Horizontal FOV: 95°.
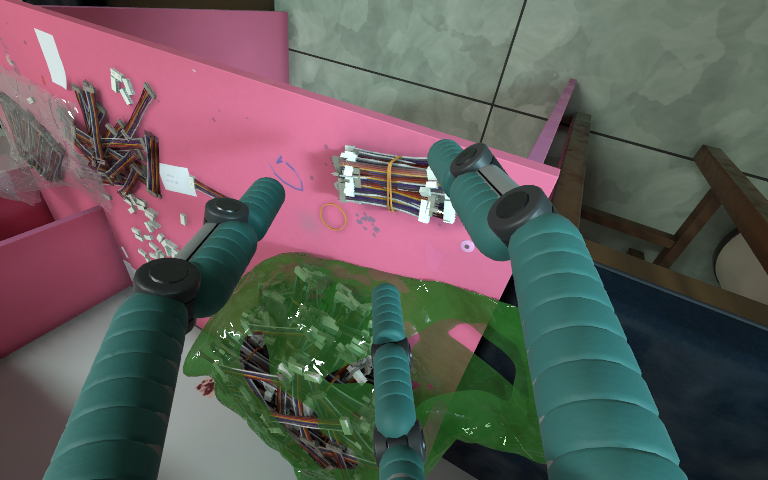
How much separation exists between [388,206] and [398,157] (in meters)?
0.041

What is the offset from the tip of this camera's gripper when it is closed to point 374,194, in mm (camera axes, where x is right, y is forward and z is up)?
(0, 129, 33)

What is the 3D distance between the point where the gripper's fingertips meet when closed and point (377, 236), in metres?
0.181

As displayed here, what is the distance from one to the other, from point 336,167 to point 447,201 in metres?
0.100

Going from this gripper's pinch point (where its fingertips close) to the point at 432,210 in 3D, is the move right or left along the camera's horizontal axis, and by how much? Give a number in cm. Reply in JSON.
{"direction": "right", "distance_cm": 4.6}

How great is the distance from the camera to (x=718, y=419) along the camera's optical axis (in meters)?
0.275

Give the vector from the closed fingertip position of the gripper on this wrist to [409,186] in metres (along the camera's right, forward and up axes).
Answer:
(0.028, 0.109, 0.037)

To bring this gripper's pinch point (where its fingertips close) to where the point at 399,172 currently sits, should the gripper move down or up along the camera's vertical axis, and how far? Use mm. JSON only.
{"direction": "up", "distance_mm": 48}

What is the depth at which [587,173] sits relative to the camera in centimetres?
91.1

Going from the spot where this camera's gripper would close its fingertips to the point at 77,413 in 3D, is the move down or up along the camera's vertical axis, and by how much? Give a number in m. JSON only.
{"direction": "down", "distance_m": 0.035}

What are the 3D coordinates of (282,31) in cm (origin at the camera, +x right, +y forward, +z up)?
(-31.7, 109.7, 65.1)

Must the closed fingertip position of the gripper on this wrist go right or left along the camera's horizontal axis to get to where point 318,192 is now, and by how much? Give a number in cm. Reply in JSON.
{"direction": "left", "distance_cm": 5.8}

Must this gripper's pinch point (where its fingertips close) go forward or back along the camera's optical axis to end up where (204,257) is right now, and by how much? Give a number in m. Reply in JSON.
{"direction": "back", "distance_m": 0.064}

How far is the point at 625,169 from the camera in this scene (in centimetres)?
86.7

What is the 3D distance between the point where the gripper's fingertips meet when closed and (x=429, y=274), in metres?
0.185

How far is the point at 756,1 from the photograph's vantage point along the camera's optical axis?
0.646 meters

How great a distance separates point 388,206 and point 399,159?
0.129ft

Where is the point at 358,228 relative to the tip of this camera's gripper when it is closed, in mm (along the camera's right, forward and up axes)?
(-17, 188, 7)

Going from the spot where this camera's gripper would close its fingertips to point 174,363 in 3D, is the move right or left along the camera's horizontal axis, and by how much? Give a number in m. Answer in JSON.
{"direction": "left", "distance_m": 0.038}

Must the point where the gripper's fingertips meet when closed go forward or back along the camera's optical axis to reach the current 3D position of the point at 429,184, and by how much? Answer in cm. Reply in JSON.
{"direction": "forward", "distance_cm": 9.6}
